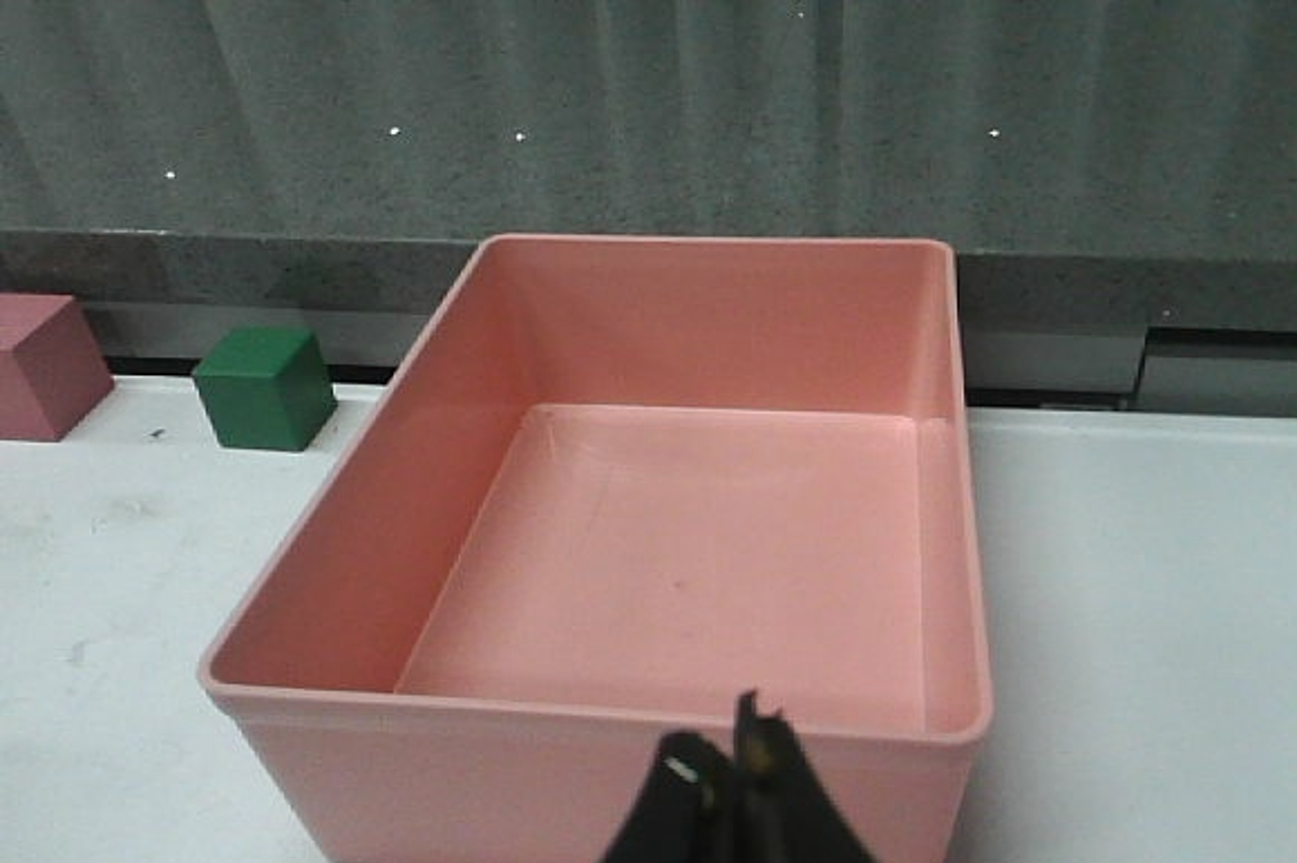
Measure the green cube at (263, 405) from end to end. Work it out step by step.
True size ≈ 6.7 cm
Endpoints: (263, 327), (263, 448)
Size in pixels = 448 - 327 = 121 px
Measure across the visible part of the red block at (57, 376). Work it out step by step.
True size ≈ 8.1 cm
Endpoints: (57, 296), (57, 439)
Size in pixels = 439 - 296 = 143 px
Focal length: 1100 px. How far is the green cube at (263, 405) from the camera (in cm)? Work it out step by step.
Depth = focal length × true size / size in pixels = 1100 × 6.7 / 121 = 60.9 cm
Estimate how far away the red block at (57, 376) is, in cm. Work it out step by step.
Depth = focal length × true size / size in pixels = 1100 × 8.1 / 143 = 62.3 cm
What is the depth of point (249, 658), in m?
0.362
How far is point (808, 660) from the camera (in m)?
0.468
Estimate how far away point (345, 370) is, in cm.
66.0
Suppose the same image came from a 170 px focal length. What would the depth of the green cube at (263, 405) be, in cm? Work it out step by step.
Depth = focal length × true size / size in pixels = 170 × 6.7 / 121 = 9.4 cm
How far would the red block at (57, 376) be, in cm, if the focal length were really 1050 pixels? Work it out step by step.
Depth = focal length × true size / size in pixels = 1050 × 8.1 / 143 = 59.5 cm
